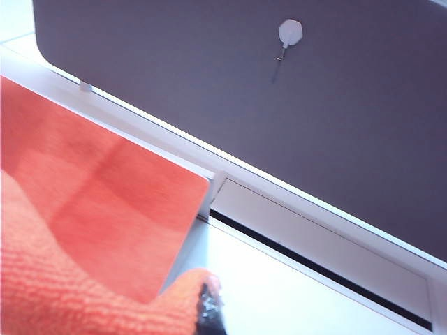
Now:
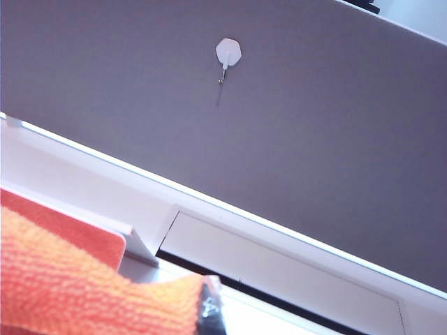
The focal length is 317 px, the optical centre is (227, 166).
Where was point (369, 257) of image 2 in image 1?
[401, 236]
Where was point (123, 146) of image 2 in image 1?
[181, 114]
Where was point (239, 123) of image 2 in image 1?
[291, 100]
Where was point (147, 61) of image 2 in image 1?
[213, 37]
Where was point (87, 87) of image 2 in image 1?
[155, 58]
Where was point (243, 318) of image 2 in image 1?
[280, 274]
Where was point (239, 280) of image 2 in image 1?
[279, 242]
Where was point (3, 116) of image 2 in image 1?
[77, 81]
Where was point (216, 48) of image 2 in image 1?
[279, 28]
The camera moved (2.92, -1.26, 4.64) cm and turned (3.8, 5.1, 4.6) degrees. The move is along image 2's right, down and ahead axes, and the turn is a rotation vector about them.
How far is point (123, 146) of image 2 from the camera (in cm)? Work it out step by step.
In image 1: (181, 114)
Lens distortion: small
Corrected for the turn = (181, 114) rotated by (-3.8, -5.1, -4.6) degrees = (149, 140)
Parallax in x = 149 - 123 = 26 px
Pixels from centre = 149 - 227 = -78 px
Depth = (focal length * move right - pixels from centre * move ahead) / parallax = (317 * 2.92 - (-78) * 4.64) / 26 = (925.64 - (-361.92)) / 26 = 1287.56 / 26 = 49.5 cm
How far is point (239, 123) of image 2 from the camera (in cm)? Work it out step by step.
In image 1: (291, 100)
Lens distortion: small
Corrected for the turn = (291, 100) rotated by (-3.8, -5.1, -4.6) degrees = (257, 119)
Parallax in x = 257 - 239 = 18 px
Pixels from centre = 257 - 227 = 30 px
Depth = (focal length * move right - pixels from centre * move ahead) / parallax = (317 * 2.92 - 30 * 4.64) / 18 = (925.64 - 139.2) / 18 = 786.44 / 18 = 43.7 cm
